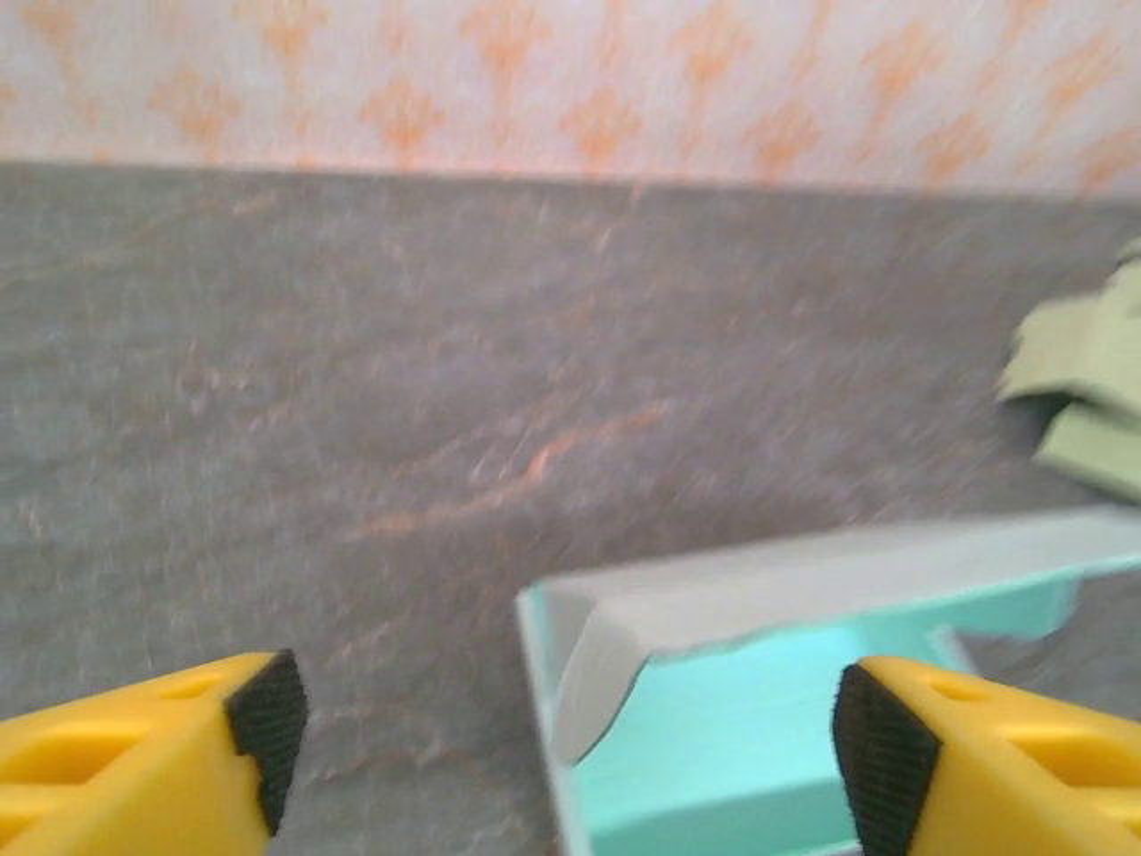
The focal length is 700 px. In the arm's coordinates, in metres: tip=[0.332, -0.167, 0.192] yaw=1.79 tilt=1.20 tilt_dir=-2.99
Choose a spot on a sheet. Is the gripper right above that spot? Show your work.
Sheet: pixel (1079, 384)
Going straight down, the gripper lands: below the picture
Offset right in the picture ≈ 0.305 m
Offset up in the picture ≈ 0.241 m
Picture right, in the arm's axes = (cos(yaw), sin(yaw)) = (cos(1.79), sin(1.79)) = (-0.217, 0.976)
Picture up, in the arm's axes = (-sin(yaw), cos(yaw)) = (-0.976, -0.217)
Move = offset right * picture right + offset up * picture up = 0.305 * (-0.217, 0.976) + 0.241 * (-0.976, -0.217) = (-0.301, 0.245) m
Target = tip + move = (0.332, -0.167) + (-0.301, 0.245) = (0.031, 0.078) m
Length of the move = sqrt((-0.301)^2 + 0.245^2) = 0.388 m
Lined up (within 0.02 m)? 0.388 >= 0.02, so no
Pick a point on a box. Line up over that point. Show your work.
Box: pixel (803, 651)
Going straight down, the gripper lands: below the picture
Offset right in the picture ≈ 0.123 m
Offset up in the picture ≈ 0.093 m
Picture right, in the arm's axes = (cos(yaw), sin(yaw)) = (cos(1.79), sin(1.79)) = (-0.217, 0.976)
Picture up, in the arm's axes = (-sin(yaw), cos(yaw)) = (-0.976, -0.217)
Move = offset right * picture right + offset up * picture up = 0.123 * (-0.217, 0.976) + 0.093 * (-0.976, -0.217) = (-0.117, 0.100) m
Target = tip + move = (0.332, -0.167) + (-0.117, 0.100) = (0.215, -0.067) m
Length of the move = sqrt((-0.117)^2 + 0.100^2) = 0.154 m
Lined up before moving (within 0.02 m)? 0.154 >= 0.02, so no
